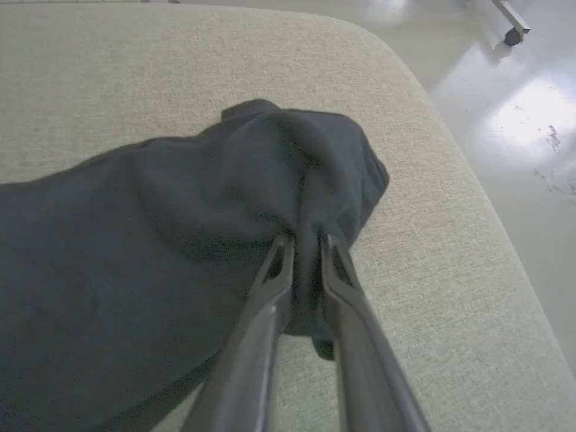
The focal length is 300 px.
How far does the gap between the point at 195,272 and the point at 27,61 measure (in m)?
0.18

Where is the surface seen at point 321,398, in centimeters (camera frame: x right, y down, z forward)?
(1.7, 9.1, 14.6)

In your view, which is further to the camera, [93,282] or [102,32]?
[102,32]

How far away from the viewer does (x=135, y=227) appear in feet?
0.48

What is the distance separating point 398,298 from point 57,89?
24.7 cm

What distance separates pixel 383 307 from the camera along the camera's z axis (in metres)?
0.17

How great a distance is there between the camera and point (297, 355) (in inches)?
5.99

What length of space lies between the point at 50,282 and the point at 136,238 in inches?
1.58

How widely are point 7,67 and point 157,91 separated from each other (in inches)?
3.64

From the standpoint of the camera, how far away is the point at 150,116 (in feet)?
0.61

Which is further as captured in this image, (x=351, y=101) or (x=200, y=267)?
(x=351, y=101)

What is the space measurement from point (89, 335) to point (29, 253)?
0.05m

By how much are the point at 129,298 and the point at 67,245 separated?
1.51 inches

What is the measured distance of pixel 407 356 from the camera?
16.5 centimetres

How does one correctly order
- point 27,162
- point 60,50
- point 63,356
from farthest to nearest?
point 60,50 > point 27,162 > point 63,356

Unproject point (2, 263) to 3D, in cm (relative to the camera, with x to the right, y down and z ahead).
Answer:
(-12.8, 2.1, 13.0)

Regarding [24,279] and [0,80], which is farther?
[0,80]

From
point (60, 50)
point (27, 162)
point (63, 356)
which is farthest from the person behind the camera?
point (60, 50)

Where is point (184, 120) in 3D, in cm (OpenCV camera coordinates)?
(-6.7, -6.2, 19.2)

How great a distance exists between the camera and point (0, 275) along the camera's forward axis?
0.424 feet

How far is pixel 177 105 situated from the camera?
197 millimetres

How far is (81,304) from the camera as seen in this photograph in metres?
0.13

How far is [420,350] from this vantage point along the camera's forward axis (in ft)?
0.55
